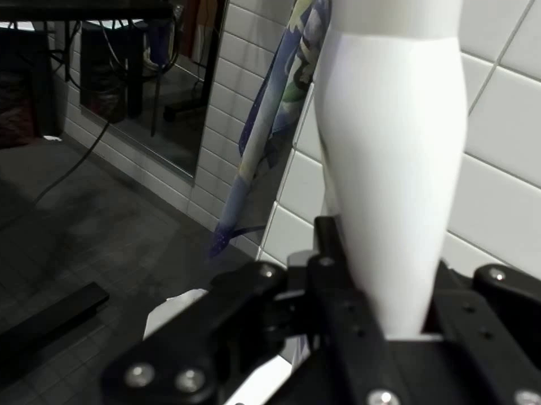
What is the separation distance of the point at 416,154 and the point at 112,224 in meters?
1.416

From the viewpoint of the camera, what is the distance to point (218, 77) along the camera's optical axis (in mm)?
1240

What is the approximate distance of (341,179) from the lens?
11.4 cm

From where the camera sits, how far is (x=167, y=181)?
153.7cm

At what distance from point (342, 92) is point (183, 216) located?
1458 mm

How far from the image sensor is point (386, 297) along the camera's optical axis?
114 mm

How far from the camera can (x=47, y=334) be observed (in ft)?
3.112

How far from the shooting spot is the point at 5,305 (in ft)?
3.458

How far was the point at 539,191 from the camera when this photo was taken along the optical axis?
0.332 meters

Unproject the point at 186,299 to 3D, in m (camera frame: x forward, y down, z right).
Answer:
(1.134, 0.265, -0.228)

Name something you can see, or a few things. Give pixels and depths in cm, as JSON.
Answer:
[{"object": "white bottle", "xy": [398, 123], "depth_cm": 10.1}]

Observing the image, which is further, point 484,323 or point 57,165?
point 57,165

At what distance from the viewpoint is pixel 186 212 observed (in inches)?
60.35

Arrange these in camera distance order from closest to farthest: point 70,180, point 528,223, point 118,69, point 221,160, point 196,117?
point 528,223, point 221,160, point 70,180, point 118,69, point 196,117

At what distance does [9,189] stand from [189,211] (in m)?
0.596

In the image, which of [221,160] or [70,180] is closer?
[221,160]

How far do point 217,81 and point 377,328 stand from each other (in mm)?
1232

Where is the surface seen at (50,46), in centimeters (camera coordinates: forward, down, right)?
(158.9, -59.3, -83.2)
